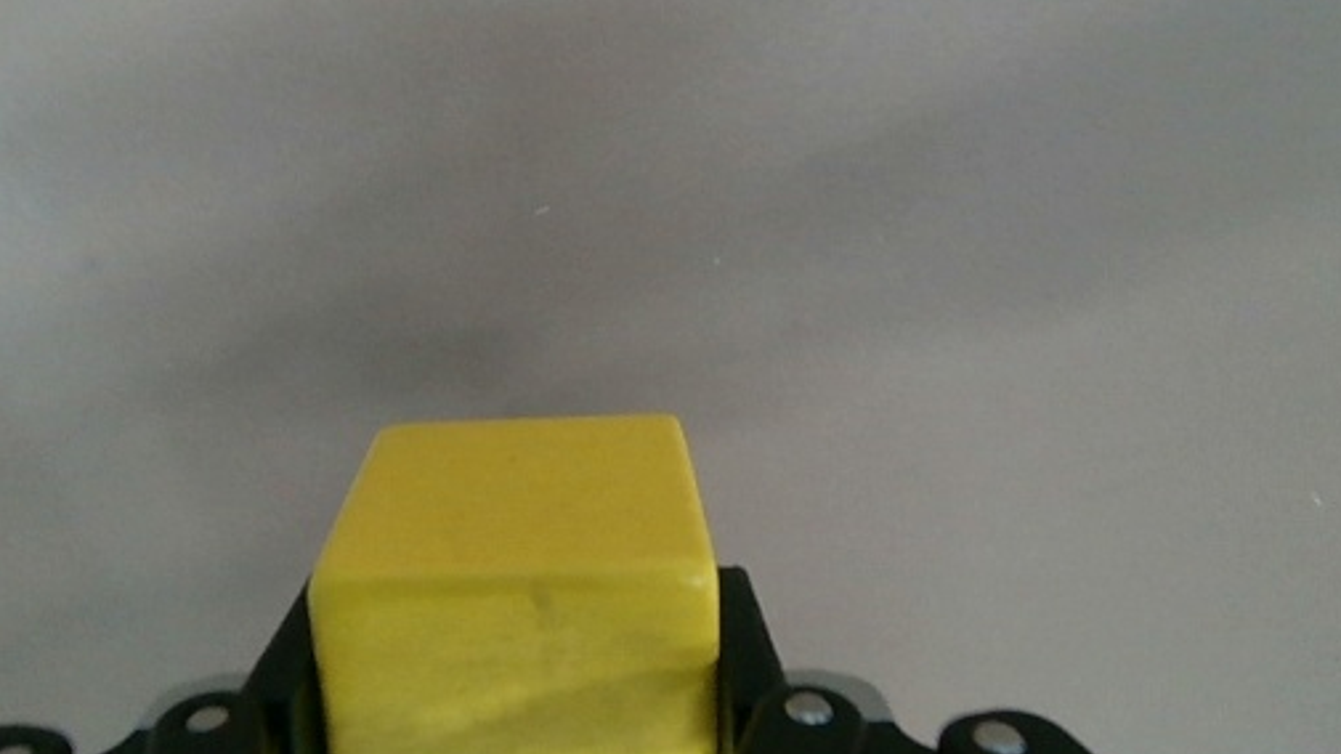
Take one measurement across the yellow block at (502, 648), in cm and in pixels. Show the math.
Physical size ~ 4.8 cm
Edges: (316, 655), (717, 641)
Apparent size = sqrt((717 - 316)**2 + (655 - 641)**2) = 401 px
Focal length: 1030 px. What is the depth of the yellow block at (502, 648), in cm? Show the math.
Distance from the camera = focal length * physical size / apparent size = 1030 * 4.8 / 401 = 12.3 cm
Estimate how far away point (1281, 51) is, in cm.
24.4
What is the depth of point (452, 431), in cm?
16.0
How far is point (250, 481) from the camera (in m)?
0.284
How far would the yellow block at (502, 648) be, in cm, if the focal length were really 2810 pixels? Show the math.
Distance from the camera = focal length * physical size / apparent size = 2810 * 4.8 / 401 = 33.6 cm
